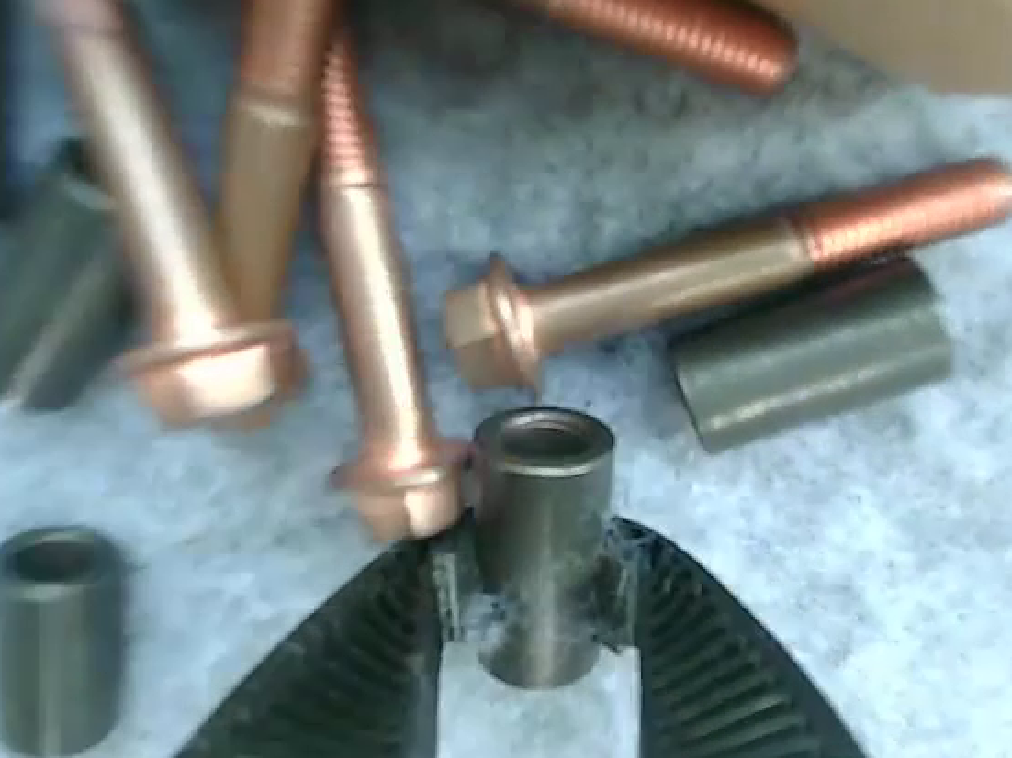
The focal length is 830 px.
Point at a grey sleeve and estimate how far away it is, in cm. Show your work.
Location: (812, 356)
Edge pixels: (682, 394), (941, 308)
Apparent span = sqrt((941 - 682)^2 + (394 - 308)^2) = 273 px
Physical span: about 3.7 cm
Distance = focal length * physical span / apparent span = 830 * 3.7 / 273 = 11.2 cm
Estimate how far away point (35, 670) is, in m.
0.127
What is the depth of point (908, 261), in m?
0.115
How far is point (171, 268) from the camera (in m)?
0.097
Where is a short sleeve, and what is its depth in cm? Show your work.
Location: (56, 635)
Edge pixels: (59, 527), (59, 757)
Apparent span = 757 - 527 = 230 px
Physical span: about 3.7 cm
Distance = focal length * physical span / apparent span = 830 * 3.7 / 230 = 13.4 cm
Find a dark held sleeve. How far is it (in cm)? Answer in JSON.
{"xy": [544, 478], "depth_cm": 10.1}
